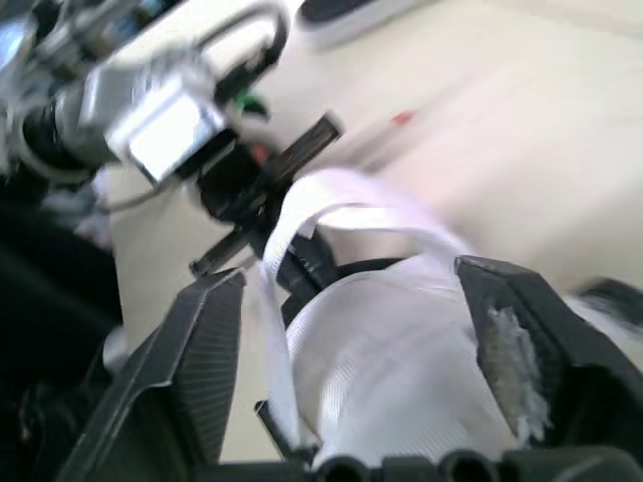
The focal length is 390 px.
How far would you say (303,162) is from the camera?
8.09 inches

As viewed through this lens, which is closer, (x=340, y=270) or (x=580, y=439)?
(x=580, y=439)

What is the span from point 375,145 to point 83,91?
0.202 m

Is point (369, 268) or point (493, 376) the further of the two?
point (369, 268)

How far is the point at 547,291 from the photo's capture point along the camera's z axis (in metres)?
0.072

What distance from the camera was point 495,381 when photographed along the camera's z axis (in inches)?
3.19

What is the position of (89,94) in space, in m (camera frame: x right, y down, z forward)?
(-0.154, -0.098, 0.253)

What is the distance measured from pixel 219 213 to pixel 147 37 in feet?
1.855

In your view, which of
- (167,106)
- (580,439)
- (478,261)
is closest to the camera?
(580,439)

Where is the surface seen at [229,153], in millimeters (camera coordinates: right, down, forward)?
(-49, -47, 201)

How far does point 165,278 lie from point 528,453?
29.0 cm

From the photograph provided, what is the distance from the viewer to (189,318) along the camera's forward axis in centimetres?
7.1

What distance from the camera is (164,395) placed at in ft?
0.201

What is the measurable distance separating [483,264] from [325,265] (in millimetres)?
113

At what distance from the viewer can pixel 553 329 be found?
64mm

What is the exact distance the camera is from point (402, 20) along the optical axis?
1.152ft

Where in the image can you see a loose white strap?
[338,201]

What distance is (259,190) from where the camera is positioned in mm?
201
